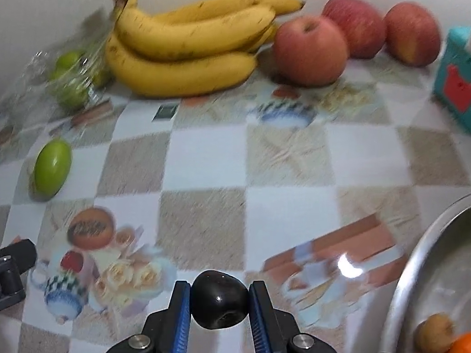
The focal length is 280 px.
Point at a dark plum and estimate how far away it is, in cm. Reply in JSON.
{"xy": [219, 300], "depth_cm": 11.2}
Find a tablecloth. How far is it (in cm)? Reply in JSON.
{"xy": [202, 160], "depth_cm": 22.2}
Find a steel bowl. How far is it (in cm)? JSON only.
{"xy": [418, 251], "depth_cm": 13.0}
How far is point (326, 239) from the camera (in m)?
0.177
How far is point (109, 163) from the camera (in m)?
0.247
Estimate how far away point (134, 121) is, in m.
0.263
